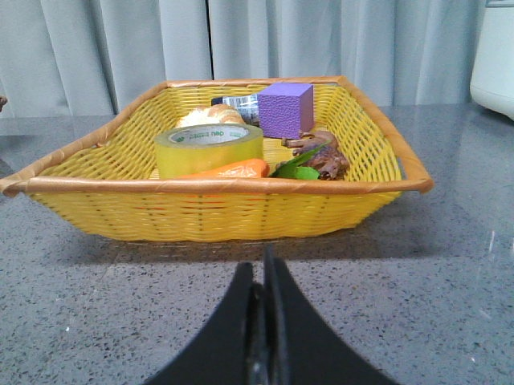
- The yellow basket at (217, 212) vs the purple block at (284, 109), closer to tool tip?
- If you compare the yellow basket at (217, 212) and the purple block at (284, 109), the one nearest the gripper jaws is the yellow basket.
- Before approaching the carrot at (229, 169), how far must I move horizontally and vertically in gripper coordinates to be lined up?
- The alignment correction needed for the carrot at (229, 169) in the tool frame is 26 mm left and 36 mm down.
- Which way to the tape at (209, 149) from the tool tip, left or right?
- In this image, the tape at (209, 149) sits on the gripper's left.
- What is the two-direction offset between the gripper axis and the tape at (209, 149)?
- The sideways and vertical offset from the gripper's axis to the tape at (209, 149) is 45 mm left and 25 mm down.
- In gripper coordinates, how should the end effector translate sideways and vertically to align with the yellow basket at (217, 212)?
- The alignment correction needed for the yellow basket at (217, 212) in the gripper's own frame is 31 mm left and 47 mm down.
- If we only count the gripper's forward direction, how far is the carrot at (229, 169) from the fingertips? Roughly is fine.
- The carrot at (229, 169) lies ahead of the gripper tips, along the gripper axis, by 220 mm.
